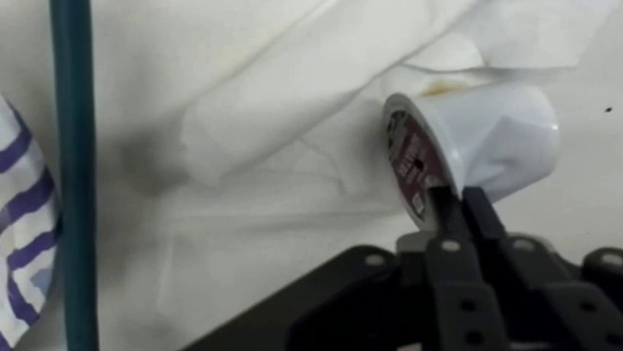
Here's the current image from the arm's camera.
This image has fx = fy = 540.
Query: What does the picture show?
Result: A black robotic gripper reaches a white pod with a maroon lid lying on its side on a white, crumpled surface, with a teal rod-like object and a striped item at the left.
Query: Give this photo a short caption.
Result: Gripper at a coffee pod
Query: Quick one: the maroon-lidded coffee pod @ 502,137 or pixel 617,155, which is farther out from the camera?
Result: pixel 617,155
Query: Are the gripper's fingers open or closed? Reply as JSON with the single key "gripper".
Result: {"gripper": "closed"}
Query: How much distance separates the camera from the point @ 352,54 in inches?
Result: 5.6 inches
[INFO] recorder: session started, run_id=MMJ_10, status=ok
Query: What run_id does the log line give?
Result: MMJ_10
